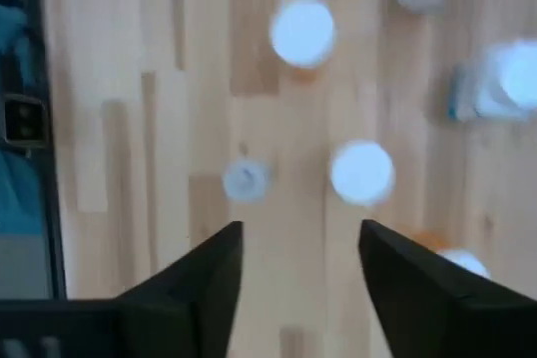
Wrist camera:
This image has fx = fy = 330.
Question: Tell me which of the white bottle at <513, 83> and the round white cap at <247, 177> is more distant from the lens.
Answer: The round white cap, it's more distant.

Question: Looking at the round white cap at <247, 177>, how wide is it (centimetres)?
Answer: Best guess: 4.3 cm.

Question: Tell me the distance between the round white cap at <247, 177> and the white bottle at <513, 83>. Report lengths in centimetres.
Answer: About 21.4 cm.

